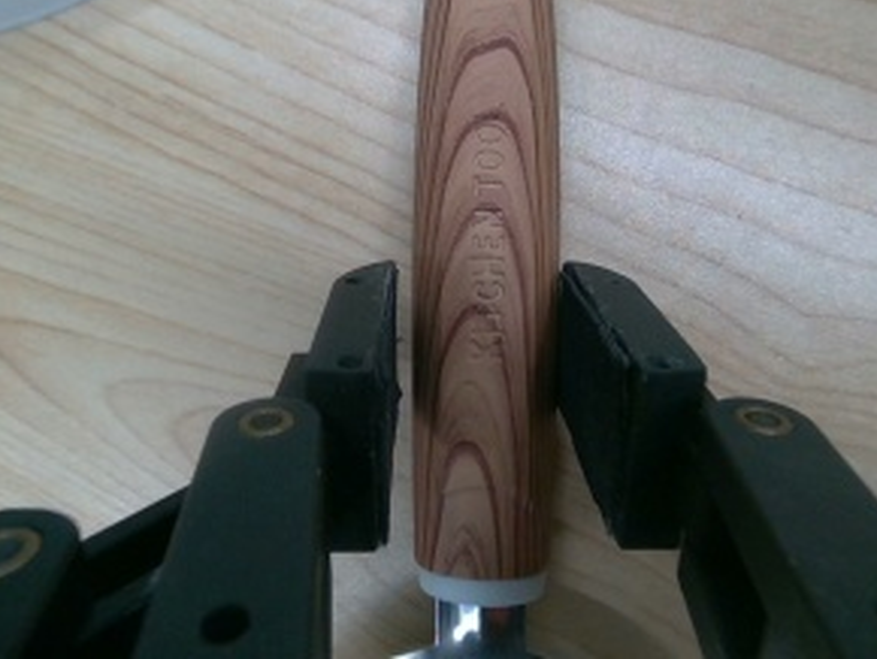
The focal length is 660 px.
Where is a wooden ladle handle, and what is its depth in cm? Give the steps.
Position in the image: (485, 264)
Opposite edges: (412, 270), (554, 270)
Span in the image = 554 - 412 = 142 px
Actual span ≈ 2.0 cm
Distance from the camera = focal length × actual span / span in the image = 660 × 2.0 / 142 = 9.3 cm
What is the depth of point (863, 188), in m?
0.108
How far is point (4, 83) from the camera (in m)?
0.130
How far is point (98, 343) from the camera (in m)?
0.127
